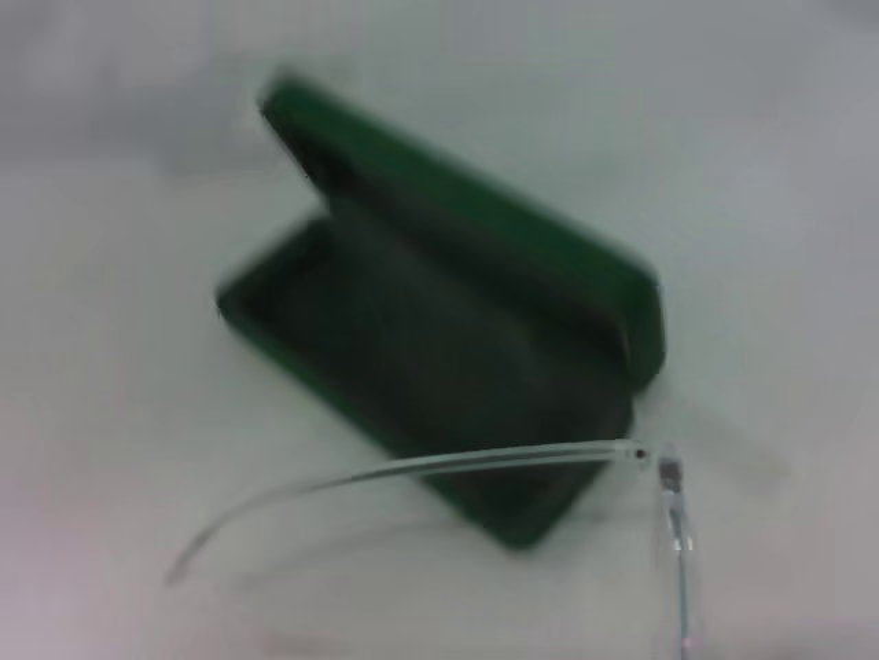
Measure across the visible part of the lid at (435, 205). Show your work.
Physical size ≈ 16.2 cm
Endpoints: (263, 103), (664, 342)
Size in the image = √((664 − 263)² + (342 − 103)²) = 467 px
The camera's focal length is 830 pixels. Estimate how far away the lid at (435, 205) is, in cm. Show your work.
Depth = focal length × physical size ÷ size in the image = 830 × 16.2 ÷ 467 = 28.8 cm
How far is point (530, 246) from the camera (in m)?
0.243
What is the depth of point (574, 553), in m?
0.269
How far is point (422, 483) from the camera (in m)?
0.286
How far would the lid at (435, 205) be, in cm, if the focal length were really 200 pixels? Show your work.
Depth = focal length × physical size ÷ size in the image = 200 × 16.2 ÷ 467 = 6.9 cm
